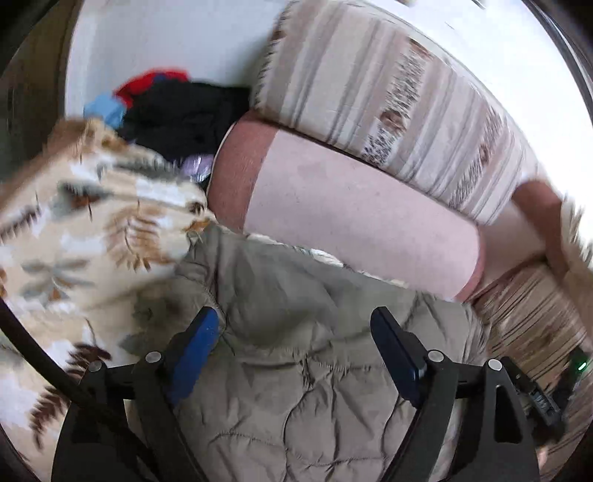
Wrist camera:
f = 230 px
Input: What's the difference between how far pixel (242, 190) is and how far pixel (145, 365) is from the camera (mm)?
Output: Close to 354 mm.
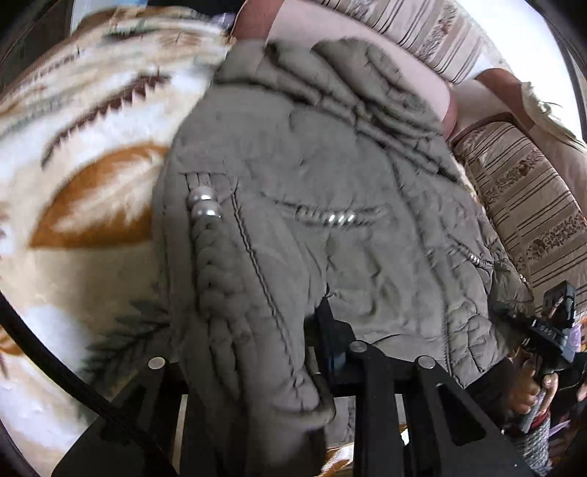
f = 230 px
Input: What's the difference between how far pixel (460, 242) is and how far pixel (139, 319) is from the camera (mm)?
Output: Close to 145 mm.
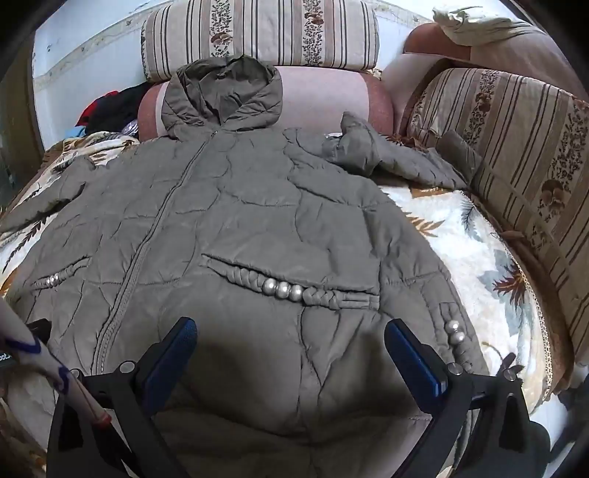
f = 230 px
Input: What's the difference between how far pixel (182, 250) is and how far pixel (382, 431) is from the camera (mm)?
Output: Close to 88 mm.
